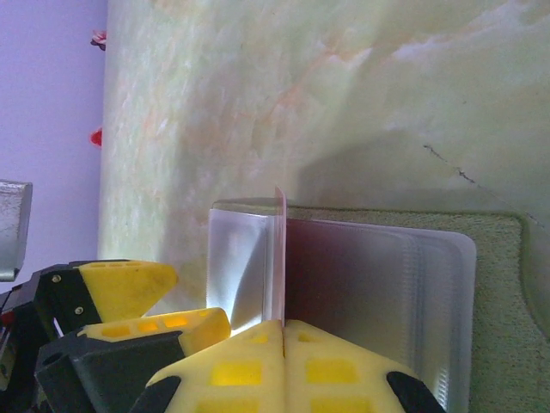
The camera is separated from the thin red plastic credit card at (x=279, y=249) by 138 millimeters.
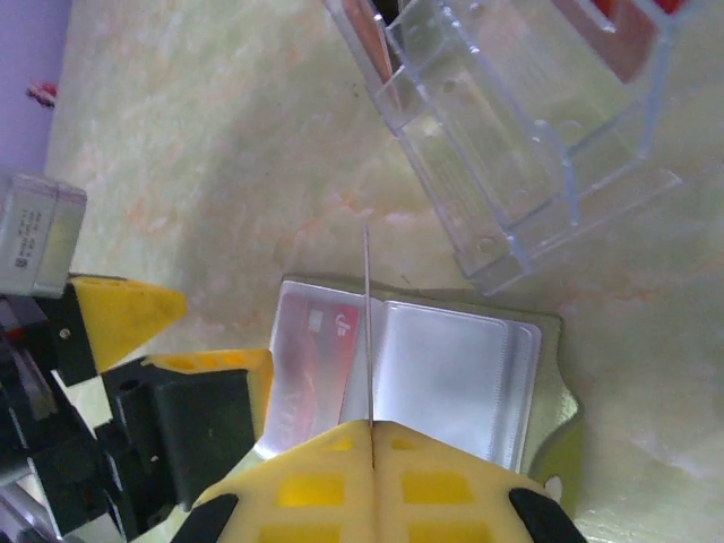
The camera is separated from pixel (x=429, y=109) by 219 millimeters.
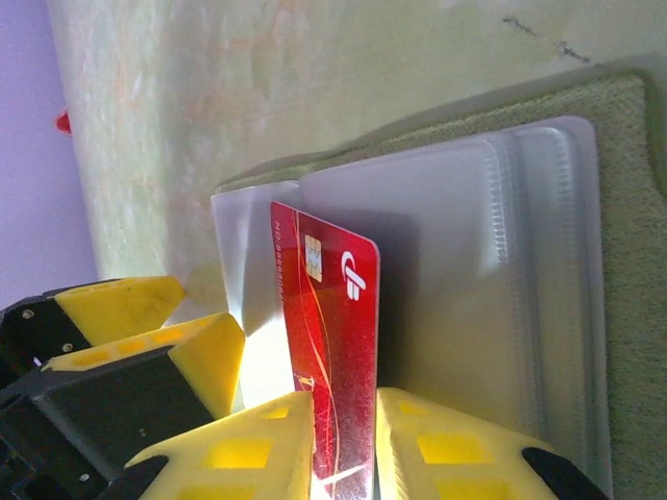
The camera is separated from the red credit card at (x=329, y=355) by 105 millimeters.
